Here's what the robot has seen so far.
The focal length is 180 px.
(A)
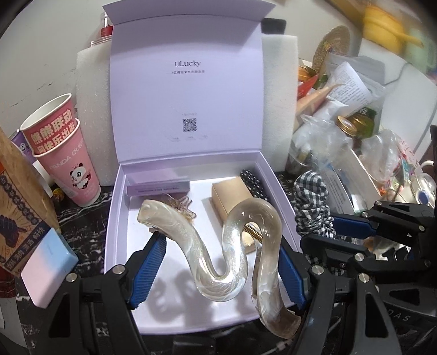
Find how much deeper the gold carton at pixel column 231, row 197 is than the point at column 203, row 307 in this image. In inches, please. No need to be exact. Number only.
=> 3
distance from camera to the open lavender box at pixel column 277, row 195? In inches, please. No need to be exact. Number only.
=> 9
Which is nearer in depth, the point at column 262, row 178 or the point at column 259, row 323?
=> point at column 259, row 323
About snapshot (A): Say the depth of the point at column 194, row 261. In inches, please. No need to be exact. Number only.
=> 3
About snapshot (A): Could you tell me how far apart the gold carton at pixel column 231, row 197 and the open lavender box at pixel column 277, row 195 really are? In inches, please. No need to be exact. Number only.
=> 3
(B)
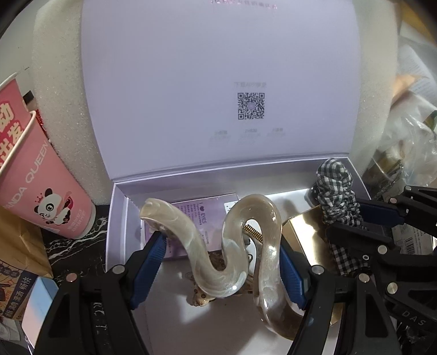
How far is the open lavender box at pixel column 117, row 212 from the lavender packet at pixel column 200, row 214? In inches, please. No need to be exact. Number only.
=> 3
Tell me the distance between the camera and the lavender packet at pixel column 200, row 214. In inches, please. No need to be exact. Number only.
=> 6
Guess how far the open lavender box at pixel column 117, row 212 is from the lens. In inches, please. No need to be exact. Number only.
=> 5
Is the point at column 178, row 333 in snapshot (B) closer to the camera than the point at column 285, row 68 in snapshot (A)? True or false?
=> true
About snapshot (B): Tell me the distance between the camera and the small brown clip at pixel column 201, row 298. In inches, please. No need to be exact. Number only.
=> 4
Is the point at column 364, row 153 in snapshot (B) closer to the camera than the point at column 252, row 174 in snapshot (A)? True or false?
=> true
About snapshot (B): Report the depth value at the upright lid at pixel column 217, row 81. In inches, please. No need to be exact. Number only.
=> 4
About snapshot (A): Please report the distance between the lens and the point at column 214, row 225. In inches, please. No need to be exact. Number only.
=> 9
